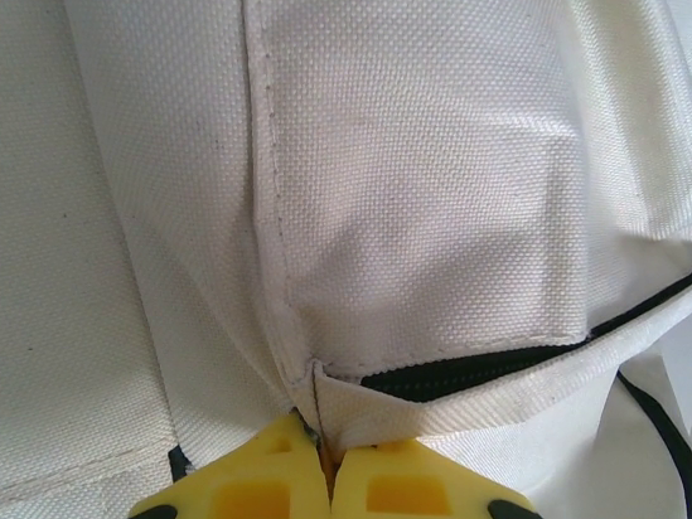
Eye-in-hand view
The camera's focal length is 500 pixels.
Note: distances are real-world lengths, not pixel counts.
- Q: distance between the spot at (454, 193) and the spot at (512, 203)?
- 15 mm
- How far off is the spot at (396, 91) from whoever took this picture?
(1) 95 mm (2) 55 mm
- (1)
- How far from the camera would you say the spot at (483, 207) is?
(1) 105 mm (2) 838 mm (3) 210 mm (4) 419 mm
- (1)
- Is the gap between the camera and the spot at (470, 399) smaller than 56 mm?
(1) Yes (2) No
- (2)
